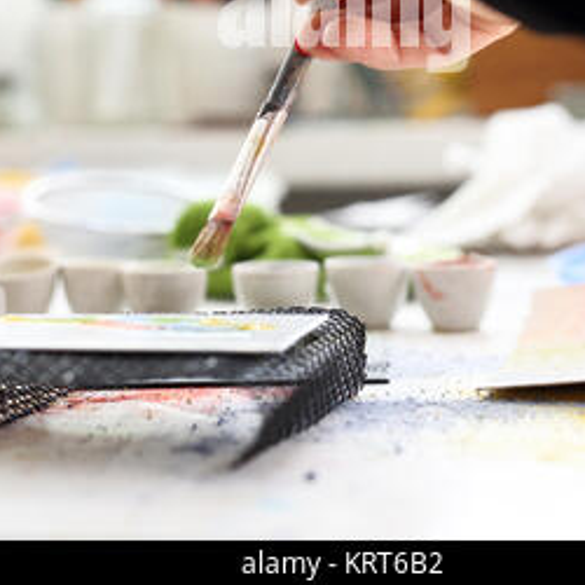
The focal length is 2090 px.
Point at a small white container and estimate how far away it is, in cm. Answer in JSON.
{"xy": [274, 284], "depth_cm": 90.9}
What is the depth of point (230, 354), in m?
0.685
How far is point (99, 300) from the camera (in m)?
0.944
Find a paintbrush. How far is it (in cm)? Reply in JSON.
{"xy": [258, 143], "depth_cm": 81.1}
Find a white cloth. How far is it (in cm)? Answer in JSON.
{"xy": [541, 186], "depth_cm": 119.3}
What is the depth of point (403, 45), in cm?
86.7
